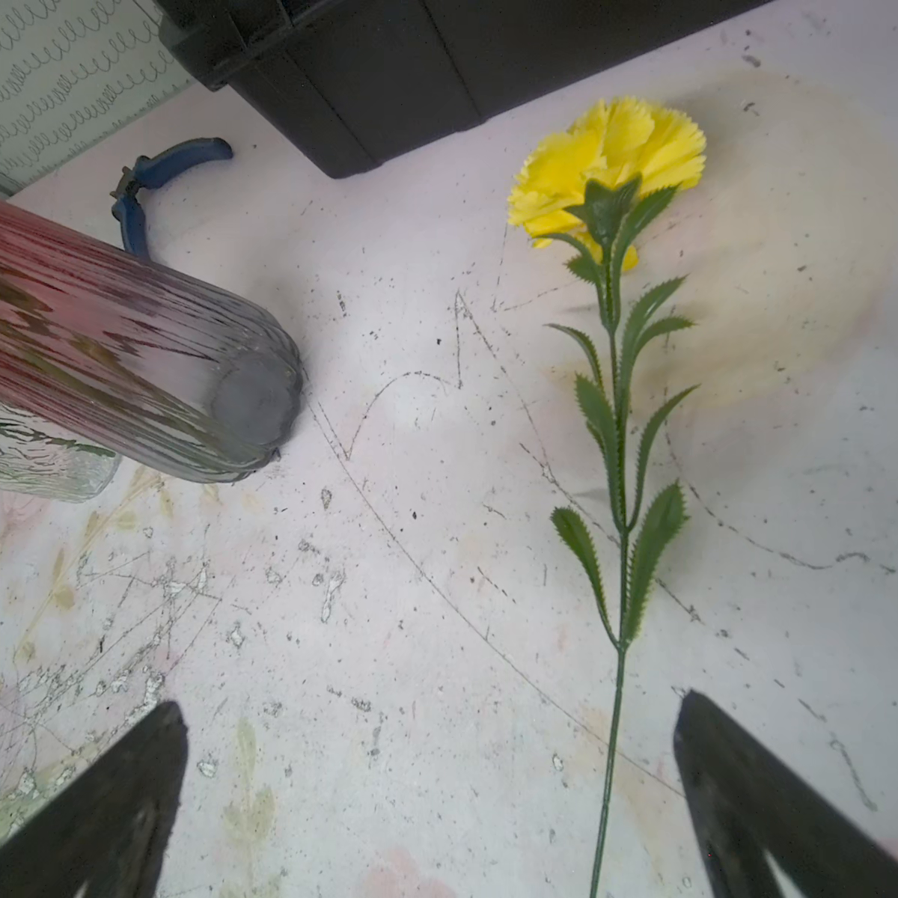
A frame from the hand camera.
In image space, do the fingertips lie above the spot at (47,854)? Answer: Yes
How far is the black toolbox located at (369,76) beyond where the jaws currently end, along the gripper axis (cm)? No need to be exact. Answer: 24 centimetres
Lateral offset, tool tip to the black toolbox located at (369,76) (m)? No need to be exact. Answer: Left 0.03 metres
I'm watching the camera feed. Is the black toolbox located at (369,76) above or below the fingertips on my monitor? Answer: Above
